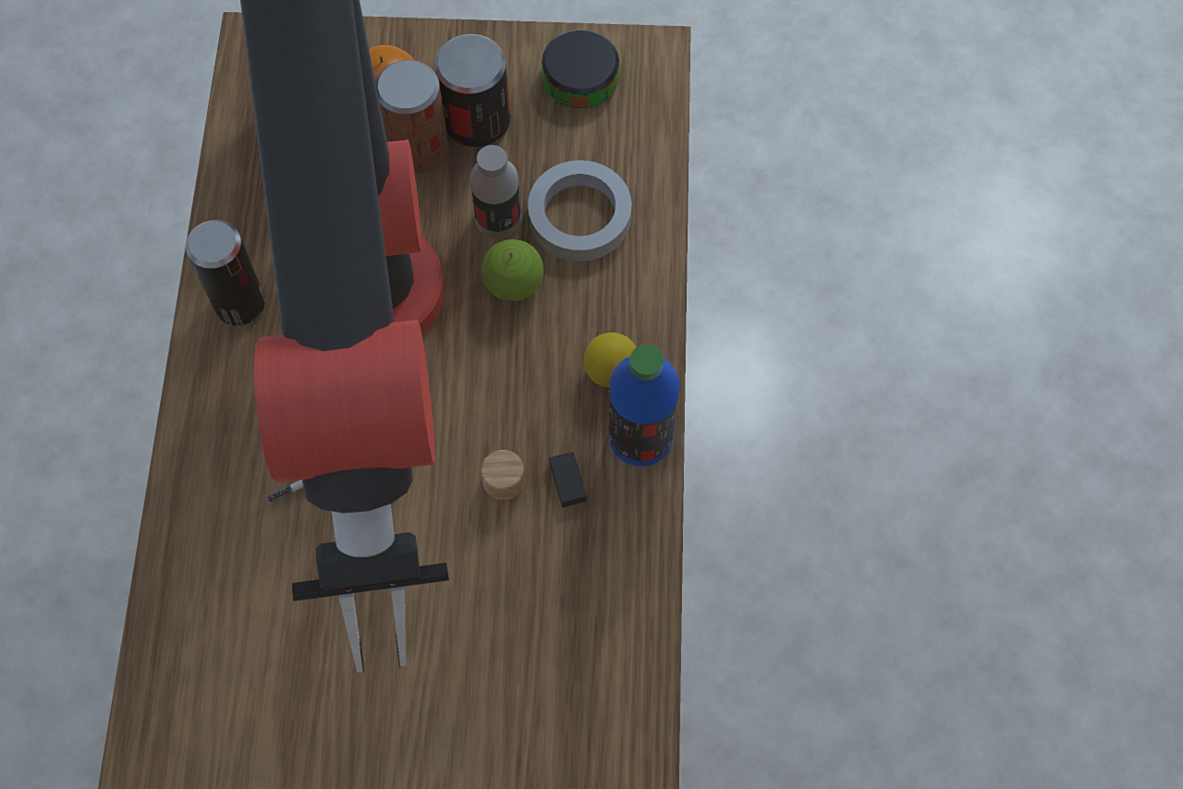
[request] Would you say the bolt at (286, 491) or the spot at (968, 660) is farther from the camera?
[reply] Of the two, the bolt at (286, 491) and the spot at (968, 660), the farther is the spot at (968, 660).
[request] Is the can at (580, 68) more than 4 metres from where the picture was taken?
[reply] no
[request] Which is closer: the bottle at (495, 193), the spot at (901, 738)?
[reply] Looking at the bottle at (495, 193) and the spot at (901, 738), what sits nearer the lens is the bottle at (495, 193).
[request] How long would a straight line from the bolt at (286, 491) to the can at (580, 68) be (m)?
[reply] Straight-line distance, the bolt at (286, 491) to the can at (580, 68): 0.56 metres.
